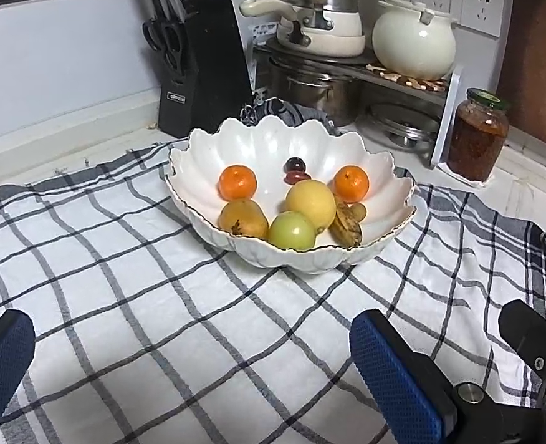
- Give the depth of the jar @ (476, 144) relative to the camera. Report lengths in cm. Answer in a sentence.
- The depth is 57.6 cm.
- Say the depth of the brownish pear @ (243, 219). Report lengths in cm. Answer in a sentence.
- I'd estimate 38.1 cm.
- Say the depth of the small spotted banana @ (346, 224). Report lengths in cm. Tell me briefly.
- Roughly 41.2 cm.
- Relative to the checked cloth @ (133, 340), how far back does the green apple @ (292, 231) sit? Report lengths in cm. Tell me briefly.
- Roughly 7.4 cm farther from the camera.
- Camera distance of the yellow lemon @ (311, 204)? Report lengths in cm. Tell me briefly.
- Around 40.6 cm.
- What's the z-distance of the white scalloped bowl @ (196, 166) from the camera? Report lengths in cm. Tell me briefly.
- 46.5 cm or so.
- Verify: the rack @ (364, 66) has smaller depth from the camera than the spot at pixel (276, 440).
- no
